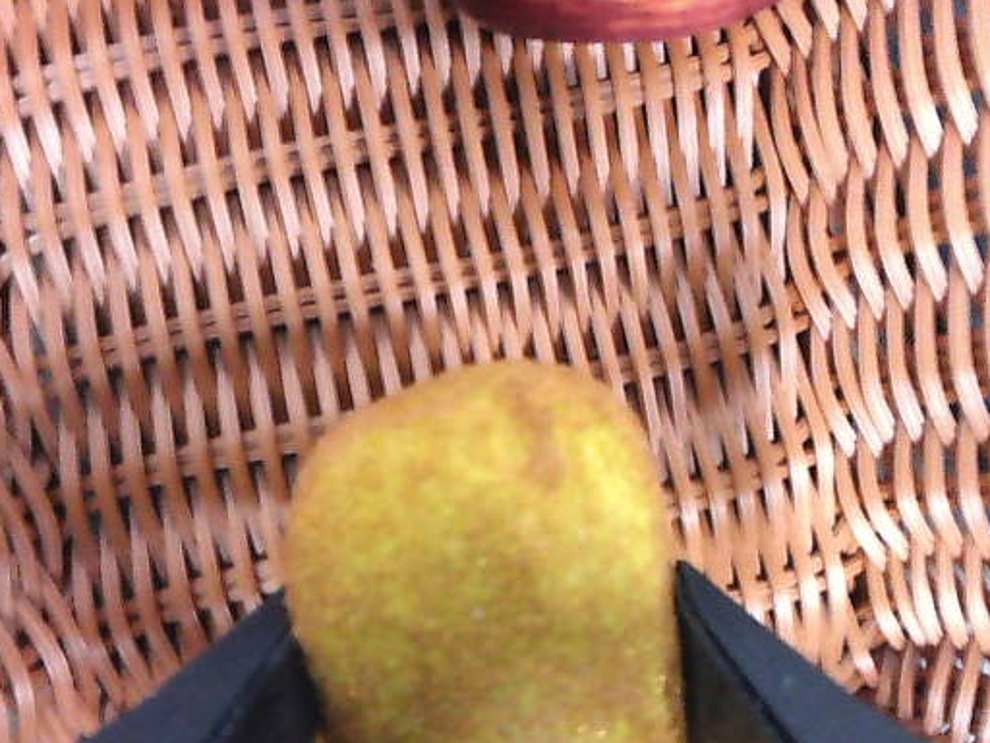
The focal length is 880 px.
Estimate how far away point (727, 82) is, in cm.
14.9
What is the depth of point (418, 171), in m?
0.145
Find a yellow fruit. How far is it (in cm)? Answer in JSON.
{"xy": [478, 548], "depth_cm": 9.7}
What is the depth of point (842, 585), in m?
0.155
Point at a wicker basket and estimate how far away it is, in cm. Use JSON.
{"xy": [207, 186], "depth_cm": 14.2}
